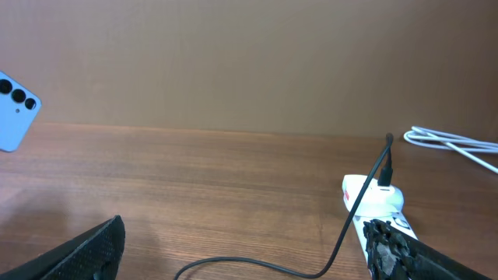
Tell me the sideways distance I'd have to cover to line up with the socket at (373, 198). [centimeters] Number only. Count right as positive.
16.4
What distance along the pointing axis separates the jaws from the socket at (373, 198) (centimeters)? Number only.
19.4
